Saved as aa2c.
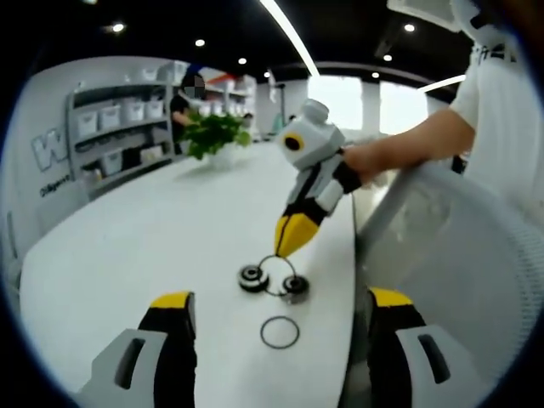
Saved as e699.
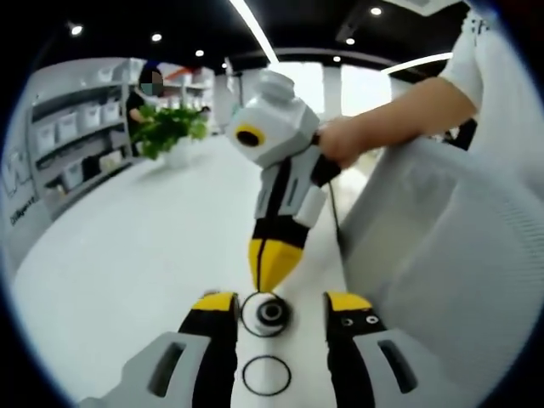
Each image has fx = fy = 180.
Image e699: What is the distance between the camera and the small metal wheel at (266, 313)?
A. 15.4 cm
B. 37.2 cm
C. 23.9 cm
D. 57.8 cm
A
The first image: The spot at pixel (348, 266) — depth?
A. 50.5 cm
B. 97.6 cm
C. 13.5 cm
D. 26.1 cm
D
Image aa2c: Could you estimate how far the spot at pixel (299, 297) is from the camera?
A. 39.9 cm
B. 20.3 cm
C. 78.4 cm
B
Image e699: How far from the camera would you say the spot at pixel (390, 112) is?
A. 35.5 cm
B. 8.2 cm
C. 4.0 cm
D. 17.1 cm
D
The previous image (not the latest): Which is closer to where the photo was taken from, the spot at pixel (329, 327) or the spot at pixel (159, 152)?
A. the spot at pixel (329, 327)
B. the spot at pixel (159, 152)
A
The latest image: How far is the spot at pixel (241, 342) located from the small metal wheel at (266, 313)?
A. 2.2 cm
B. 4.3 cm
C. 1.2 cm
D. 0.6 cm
B
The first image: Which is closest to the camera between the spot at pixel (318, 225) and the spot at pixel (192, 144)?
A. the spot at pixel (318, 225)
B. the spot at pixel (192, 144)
A
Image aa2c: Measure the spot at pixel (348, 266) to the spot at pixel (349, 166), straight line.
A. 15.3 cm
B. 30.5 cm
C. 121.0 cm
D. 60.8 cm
A
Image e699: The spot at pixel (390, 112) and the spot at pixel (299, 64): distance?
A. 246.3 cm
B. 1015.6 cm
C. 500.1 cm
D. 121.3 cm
C
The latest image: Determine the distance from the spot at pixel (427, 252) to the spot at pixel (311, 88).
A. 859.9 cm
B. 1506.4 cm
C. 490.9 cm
C
